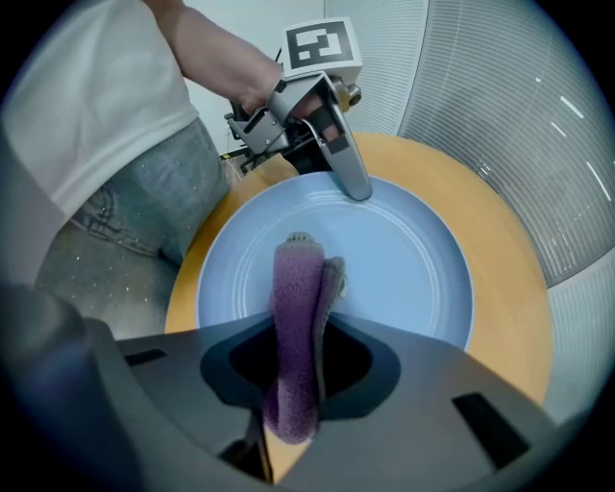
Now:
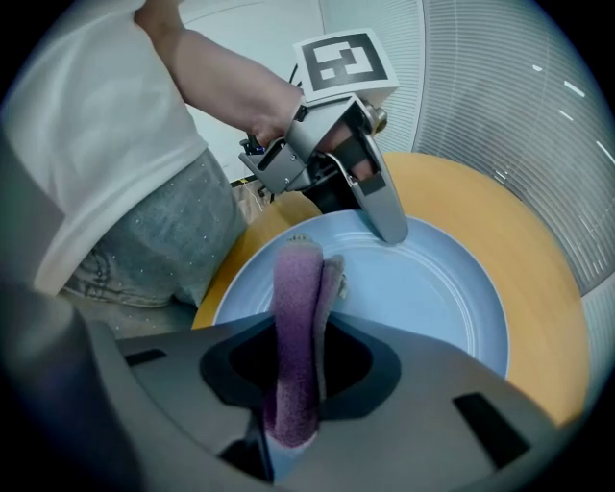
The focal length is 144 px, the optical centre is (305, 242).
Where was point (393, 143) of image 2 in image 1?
[378, 126]
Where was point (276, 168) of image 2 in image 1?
[259, 131]
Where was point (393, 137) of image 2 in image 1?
[379, 121]
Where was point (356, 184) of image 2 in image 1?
[325, 144]
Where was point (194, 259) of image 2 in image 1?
[184, 207]
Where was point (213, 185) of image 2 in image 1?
[203, 148]
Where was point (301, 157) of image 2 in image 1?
[279, 122]
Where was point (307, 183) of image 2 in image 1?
[285, 144]
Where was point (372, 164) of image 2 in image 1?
[338, 129]
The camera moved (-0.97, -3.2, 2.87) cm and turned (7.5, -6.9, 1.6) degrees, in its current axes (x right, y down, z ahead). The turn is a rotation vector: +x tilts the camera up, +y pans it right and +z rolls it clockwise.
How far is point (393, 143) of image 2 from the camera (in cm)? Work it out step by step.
In image 1: (378, 126)
Lens distortion: too large to triangulate
Estimated depth ≈ 77.4 cm
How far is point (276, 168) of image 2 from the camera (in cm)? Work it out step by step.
In image 1: (259, 131)
Lens distortion: too large to triangulate
Estimated depth ≈ 12.8 cm
